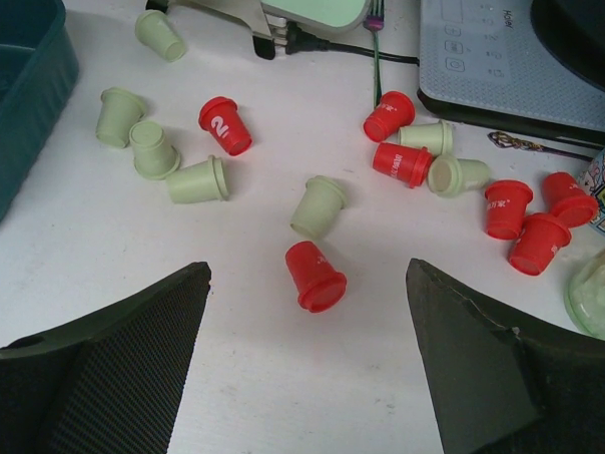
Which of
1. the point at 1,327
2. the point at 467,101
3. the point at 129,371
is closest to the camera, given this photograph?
the point at 129,371

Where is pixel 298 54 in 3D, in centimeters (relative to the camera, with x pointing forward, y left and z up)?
(41.5, 0.4, 18.3)

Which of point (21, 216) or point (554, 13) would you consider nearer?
point (21, 216)

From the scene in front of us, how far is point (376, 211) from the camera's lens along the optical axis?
32.6 centimetres

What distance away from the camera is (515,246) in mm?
305

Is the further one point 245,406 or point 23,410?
point 245,406

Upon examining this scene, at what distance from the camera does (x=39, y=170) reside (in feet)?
1.05

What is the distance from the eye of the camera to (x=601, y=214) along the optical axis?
12.72 inches

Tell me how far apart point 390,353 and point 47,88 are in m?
0.33

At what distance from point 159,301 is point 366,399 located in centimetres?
19.3

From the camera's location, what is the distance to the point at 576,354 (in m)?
0.06

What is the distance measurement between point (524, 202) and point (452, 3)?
0.23 metres

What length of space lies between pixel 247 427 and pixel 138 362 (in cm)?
17.7

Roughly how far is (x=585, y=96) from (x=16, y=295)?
19.20 inches

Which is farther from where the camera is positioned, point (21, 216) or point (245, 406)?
point (21, 216)

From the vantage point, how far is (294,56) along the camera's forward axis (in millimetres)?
412

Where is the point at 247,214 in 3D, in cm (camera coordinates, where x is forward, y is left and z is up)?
(31.6, 4.3, 1.0)

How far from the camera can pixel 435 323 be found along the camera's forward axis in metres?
0.12

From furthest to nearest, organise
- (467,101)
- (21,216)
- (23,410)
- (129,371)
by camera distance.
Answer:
(467,101) → (21,216) → (129,371) → (23,410)

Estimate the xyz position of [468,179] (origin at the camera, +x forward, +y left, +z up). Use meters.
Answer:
(0.321, -0.137, 0.039)

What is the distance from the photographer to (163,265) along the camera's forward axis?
290 millimetres

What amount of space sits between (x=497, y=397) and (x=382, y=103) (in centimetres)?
31.2

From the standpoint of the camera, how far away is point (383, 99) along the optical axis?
0.35 meters
